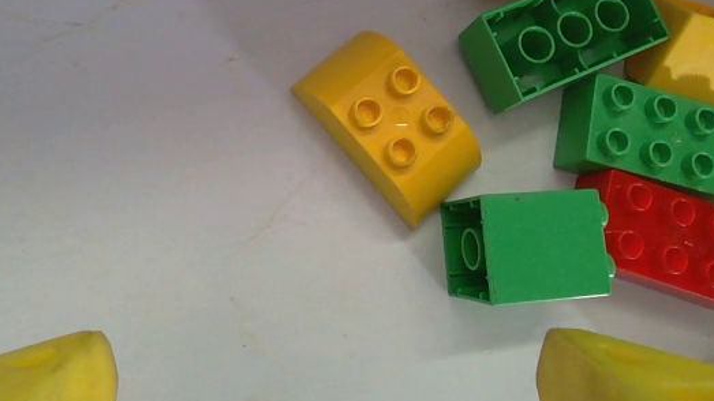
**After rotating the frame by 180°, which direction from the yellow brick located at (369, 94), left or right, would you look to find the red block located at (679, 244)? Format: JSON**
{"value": "left"}

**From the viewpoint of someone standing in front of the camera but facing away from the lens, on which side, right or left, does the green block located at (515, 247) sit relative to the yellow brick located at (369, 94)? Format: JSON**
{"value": "right"}

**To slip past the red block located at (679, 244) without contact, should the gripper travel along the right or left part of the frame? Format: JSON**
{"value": "left"}

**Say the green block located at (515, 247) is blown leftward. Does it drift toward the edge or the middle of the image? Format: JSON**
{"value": "the middle"}

